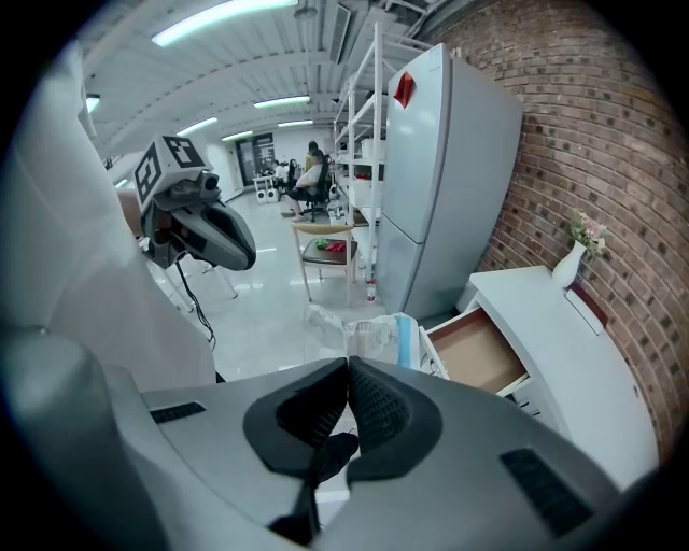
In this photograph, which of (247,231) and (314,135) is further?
(314,135)

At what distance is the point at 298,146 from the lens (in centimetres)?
466.6

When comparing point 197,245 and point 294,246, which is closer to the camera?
point 197,245

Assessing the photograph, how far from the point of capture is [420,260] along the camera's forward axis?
0.877 m

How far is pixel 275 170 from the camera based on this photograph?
4.710 metres

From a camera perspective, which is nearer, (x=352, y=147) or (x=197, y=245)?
(x=197, y=245)

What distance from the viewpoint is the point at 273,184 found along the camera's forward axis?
4.594 m

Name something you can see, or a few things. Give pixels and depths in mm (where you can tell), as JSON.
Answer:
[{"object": "crumpled plastic bag", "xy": [361, 329], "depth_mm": 133}, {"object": "open drawer", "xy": [474, 352], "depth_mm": 517}, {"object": "white desk", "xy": [559, 322]}]

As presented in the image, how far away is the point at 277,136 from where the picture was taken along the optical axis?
4.325 meters

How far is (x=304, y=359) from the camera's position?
1.034m

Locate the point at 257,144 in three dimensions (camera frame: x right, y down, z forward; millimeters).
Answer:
(-3168, -4637, 4483)

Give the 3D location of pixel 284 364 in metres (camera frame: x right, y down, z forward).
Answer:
(-0.426, 0.617, 1.002)

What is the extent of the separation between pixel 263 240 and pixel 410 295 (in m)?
2.401

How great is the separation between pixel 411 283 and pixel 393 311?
1.126ft

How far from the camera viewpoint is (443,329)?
56.6cm

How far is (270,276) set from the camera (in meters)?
1.751

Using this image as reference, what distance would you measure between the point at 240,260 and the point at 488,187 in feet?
3.620

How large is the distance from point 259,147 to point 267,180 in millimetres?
1619
